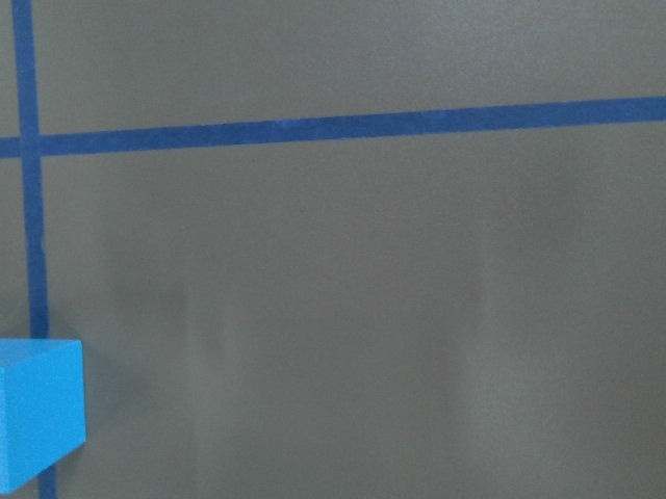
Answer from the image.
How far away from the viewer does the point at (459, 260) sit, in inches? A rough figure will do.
8 inches

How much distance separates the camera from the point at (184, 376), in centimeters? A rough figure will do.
23 centimeters

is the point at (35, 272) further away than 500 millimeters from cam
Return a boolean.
false

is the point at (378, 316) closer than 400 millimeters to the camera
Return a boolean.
true

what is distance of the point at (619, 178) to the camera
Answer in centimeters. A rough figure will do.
20 centimeters

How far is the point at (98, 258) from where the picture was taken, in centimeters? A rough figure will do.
23 centimeters

